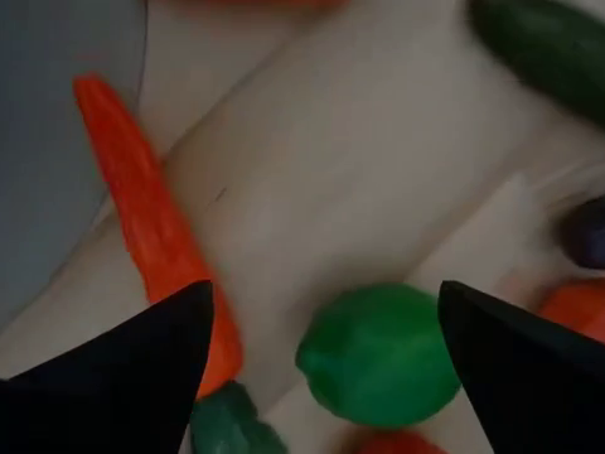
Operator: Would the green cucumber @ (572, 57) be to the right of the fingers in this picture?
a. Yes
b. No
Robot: a. Yes
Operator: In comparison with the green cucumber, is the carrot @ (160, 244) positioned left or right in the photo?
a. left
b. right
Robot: a. left
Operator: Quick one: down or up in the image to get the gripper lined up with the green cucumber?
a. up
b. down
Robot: a. up
